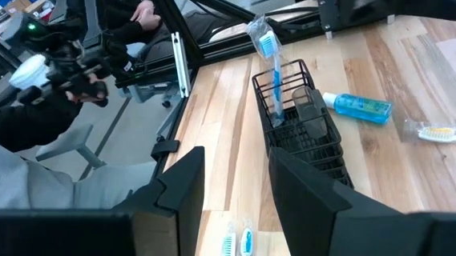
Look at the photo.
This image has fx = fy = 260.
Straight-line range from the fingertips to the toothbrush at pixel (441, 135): 0.315 metres.
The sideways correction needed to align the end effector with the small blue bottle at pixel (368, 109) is 0.201 metres to the right.
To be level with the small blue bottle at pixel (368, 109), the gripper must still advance 0.237 metres.
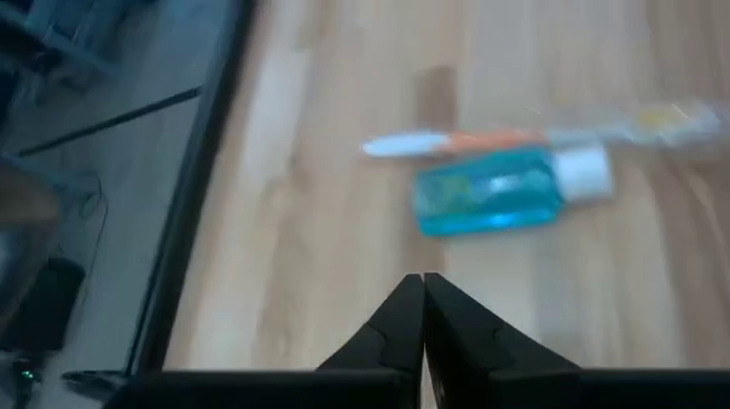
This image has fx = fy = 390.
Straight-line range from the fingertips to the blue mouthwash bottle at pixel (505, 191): 0.091 metres.
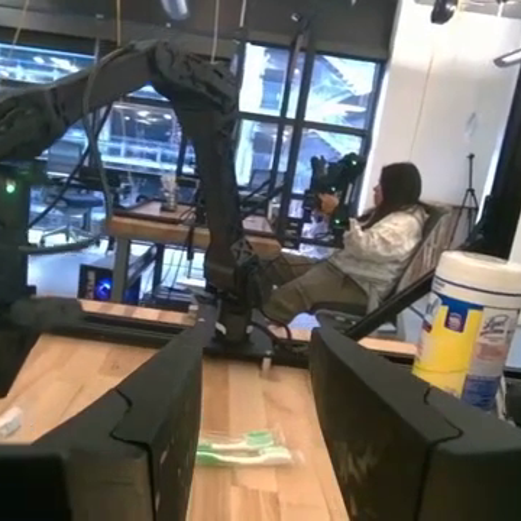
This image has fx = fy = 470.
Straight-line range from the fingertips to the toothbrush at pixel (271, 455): 0.403 metres.
